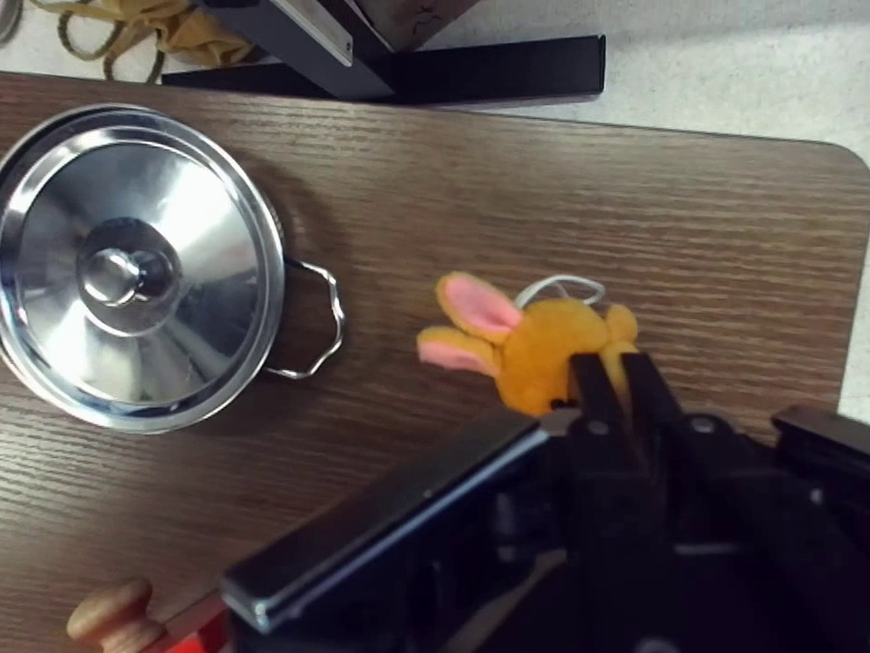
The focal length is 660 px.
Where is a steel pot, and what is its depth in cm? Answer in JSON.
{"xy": [127, 270], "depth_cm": 20.1}
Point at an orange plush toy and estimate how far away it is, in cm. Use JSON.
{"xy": [517, 338], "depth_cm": 17.8}
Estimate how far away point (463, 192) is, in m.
0.23
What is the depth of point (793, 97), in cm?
85.4
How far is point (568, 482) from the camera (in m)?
0.12
